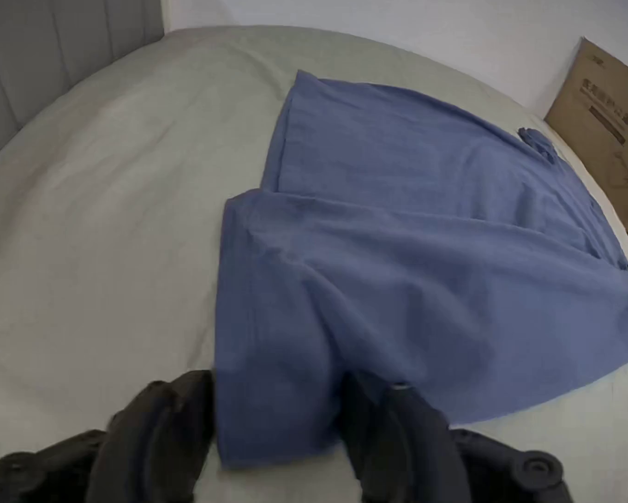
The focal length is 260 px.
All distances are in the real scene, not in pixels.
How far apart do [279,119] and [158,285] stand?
0.177 meters

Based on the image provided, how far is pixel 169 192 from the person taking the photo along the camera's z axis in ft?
0.483

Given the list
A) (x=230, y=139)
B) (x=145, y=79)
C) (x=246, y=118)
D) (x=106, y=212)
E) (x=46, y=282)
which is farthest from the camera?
(x=145, y=79)

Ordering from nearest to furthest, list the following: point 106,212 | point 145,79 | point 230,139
1. point 106,212
2. point 230,139
3. point 145,79

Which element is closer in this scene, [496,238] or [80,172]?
[80,172]

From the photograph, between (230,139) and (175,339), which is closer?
(175,339)

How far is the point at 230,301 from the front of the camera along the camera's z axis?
11.4cm

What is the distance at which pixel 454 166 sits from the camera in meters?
0.226

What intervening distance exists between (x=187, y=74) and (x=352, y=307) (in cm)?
36.1

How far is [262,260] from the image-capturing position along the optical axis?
139 millimetres

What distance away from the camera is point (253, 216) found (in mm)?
143

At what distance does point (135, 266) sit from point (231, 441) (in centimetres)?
10.2

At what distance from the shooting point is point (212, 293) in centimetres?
11.6

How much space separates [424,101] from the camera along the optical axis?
31.2 cm

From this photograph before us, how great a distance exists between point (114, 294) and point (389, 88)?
1.257 ft

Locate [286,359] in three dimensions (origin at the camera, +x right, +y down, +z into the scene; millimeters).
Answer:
(-13, 53, 122)

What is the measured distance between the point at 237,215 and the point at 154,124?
0.149m

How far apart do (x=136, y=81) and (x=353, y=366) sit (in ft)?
1.402

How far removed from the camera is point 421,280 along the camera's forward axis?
168 millimetres

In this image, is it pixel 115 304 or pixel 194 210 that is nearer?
pixel 115 304

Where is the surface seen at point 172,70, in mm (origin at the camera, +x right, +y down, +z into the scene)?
(-197, -273, 290)

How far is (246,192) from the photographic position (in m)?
0.155

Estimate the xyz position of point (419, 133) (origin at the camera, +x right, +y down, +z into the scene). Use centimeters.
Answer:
(11.5, -12.5, 25.2)
